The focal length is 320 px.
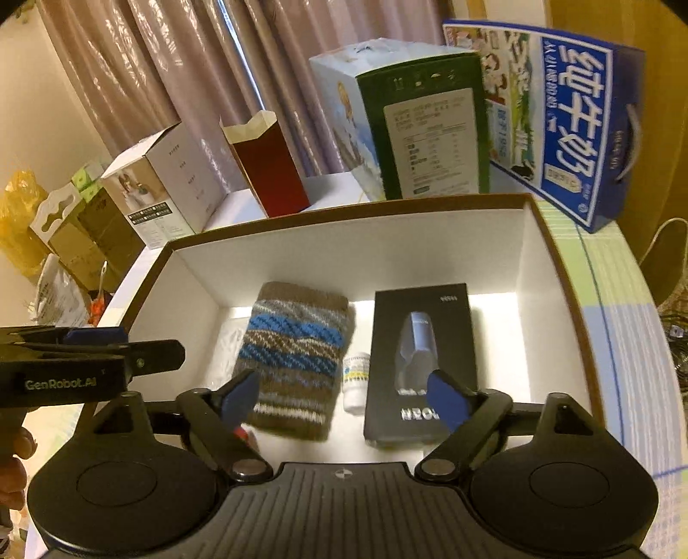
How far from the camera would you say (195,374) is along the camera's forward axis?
1.047ft

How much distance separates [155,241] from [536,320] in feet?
1.951

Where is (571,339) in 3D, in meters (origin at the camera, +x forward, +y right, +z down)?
(0.142, 0.124, 0.023)

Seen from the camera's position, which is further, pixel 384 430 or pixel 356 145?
pixel 356 145

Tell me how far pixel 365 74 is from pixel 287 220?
0.142 meters

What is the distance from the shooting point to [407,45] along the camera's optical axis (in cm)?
27.6

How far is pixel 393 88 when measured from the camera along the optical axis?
23.0cm

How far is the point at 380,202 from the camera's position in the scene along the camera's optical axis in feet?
0.753

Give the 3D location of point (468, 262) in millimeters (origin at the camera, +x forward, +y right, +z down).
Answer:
(259, 107, -29)

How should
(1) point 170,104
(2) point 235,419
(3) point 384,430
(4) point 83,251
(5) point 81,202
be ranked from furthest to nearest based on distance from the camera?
(1) point 170,104
(5) point 81,202
(4) point 83,251
(3) point 384,430
(2) point 235,419

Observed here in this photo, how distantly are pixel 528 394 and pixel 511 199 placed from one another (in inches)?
5.99

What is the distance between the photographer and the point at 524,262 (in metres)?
0.235

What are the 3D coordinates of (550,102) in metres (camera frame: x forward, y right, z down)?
(0.249, 0.227, -0.213)

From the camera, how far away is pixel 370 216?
240mm

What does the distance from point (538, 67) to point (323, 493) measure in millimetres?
399

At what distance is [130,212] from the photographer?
460mm

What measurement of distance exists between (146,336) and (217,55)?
1250mm

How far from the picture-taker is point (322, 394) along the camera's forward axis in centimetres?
25.6

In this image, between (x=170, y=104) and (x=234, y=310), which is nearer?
(x=234, y=310)

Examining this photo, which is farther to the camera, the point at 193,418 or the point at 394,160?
the point at 394,160

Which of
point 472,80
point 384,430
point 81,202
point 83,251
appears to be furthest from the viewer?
point 81,202

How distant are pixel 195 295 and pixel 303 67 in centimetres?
108.2

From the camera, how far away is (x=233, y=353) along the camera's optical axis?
1.068 ft
